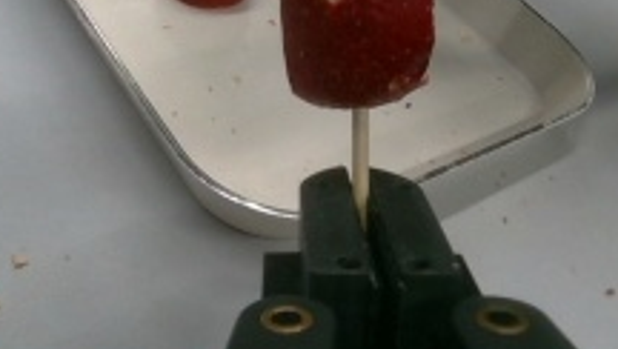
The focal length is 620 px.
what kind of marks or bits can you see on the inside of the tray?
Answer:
it's dotted with small dark specks and crumbs.
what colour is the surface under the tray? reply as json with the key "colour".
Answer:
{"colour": "light grey"}
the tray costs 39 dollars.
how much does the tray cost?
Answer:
the tray costs 39 dollars.
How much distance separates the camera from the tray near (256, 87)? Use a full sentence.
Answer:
Judging by eye, the tray near (256, 87) is 7.0 inches from the camera.
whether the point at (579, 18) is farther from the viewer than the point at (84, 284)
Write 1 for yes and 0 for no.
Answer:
1
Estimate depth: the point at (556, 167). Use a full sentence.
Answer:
The depth at the point at (556, 167) is 7.9 inches.
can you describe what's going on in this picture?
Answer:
a dark gripper is pinching a thin pale stick with a chunky red item on the end, which looks like it could be food. behind it is a pale tray with a shiny metallic rim, with part of another red thing at the top edge. the tray sits on a plain light grey surface with a few small crumbs scattered about.
